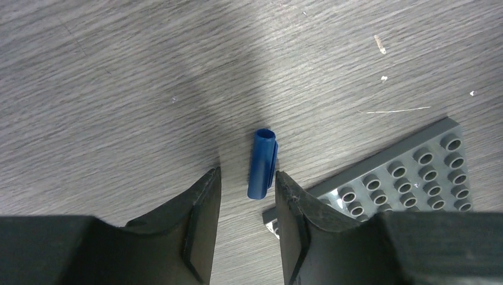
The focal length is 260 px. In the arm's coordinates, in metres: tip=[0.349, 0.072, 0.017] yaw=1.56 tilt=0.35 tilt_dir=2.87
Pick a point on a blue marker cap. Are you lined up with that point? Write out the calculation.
Blue marker cap: pixel (263, 165)
Going straight down, the gripper lands at: (247, 174)
Error right in the picture ≈ 0.008 m
Error up in the picture ≈ 0.011 m
Picture right, in the arm's axes = (cos(yaw), sin(yaw)) = (cos(1.56), sin(1.56)) = (0.011, 1.000)
Picture up, in the arm's axes = (-sin(yaw), cos(yaw)) = (-1.000, 0.011)
Move = error right × picture right + error up × picture up = 0.008 × (0.011, 1.000) + 0.011 × (-1.000, 0.011) = (-0.011, 0.008) m
Target = tip + move = (0.349, 0.072) + (-0.011, 0.008) = (0.338, 0.080) m
Distance to move = √((-0.011)² + 0.008²) = 0.014 m
Lined up (within 0.02 m)? 0.014 < 0.02, so yes
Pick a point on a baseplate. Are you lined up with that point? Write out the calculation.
Baseplate: pixel (411, 178)
Going straight down, the gripper lands at: (247, 174)
Error right in the picture ≈ 0.102 m
Error up in the picture ≈ -0.008 m
Picture right, in the arm's axes = (cos(yaw), sin(yaw)) = (cos(1.56), sin(1.56)) = (0.011, 1.000)
Picture up, in the arm's axes = (-sin(yaw), cos(yaw)) = (-1.000, 0.011)
Move = error right × picture right + error up × picture up = 0.102 × (0.011, 1.000) + (-0.008) × (-1.000, 0.011) = (0.009, 0.102) m
Target = tip + move = (0.349, 0.072) + (0.009, 0.102) = (0.358, 0.174) m
Distance to move = √(0.009² + 0.102²) = 0.102 m
Lined up (within 0.02 m)? 0.102 ≥ 0.02, so no
